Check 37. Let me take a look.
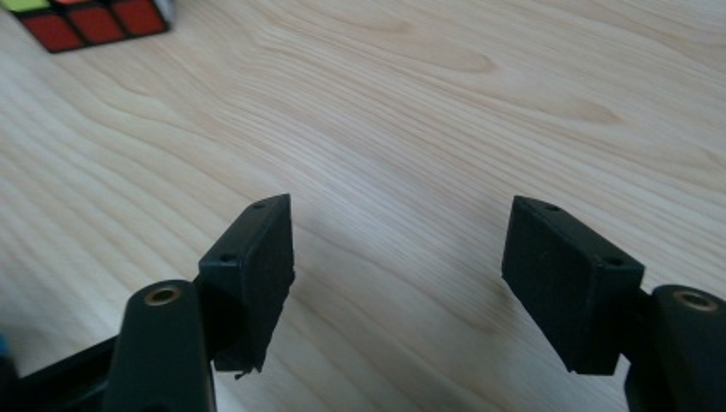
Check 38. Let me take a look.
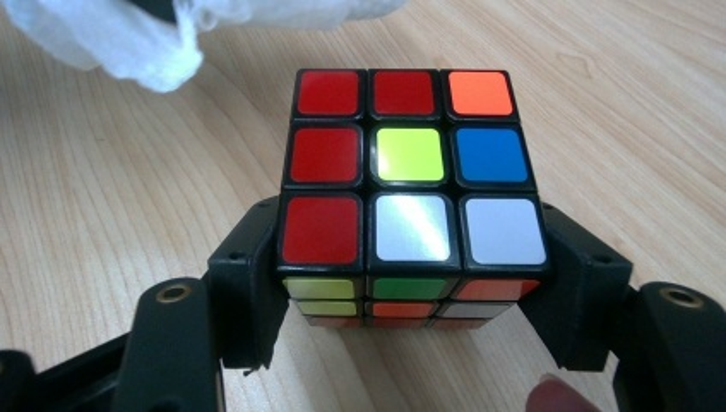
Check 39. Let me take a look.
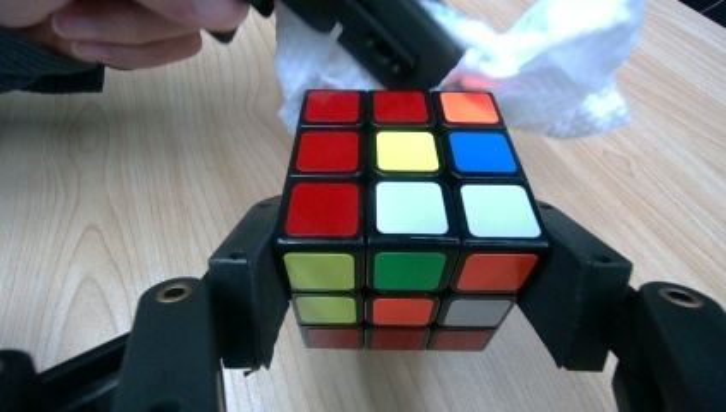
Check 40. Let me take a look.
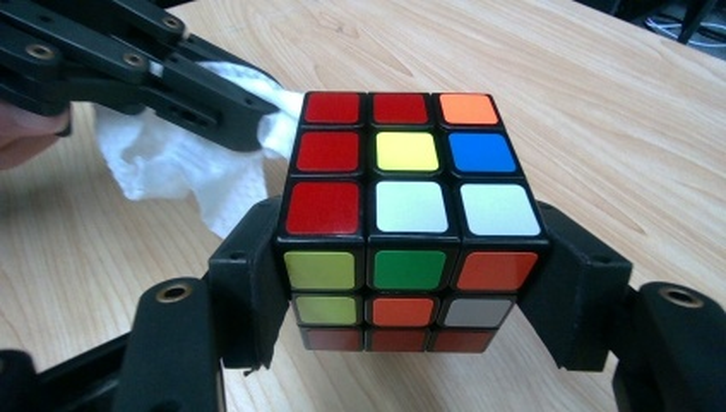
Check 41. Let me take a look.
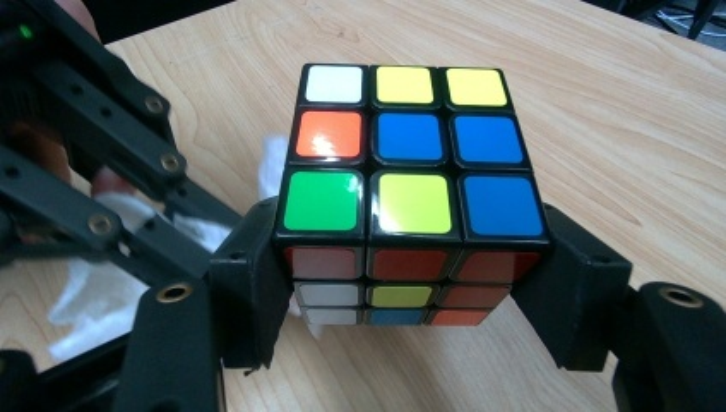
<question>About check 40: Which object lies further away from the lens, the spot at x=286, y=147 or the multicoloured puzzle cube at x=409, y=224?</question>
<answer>It would be the spot at x=286, y=147.</answer>
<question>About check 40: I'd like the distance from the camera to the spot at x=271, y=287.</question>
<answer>Looks like 7.0 cm.</answer>
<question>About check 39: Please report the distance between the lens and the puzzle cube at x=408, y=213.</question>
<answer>6.9 cm.</answer>
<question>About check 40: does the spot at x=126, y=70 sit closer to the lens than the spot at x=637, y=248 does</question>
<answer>yes</answer>
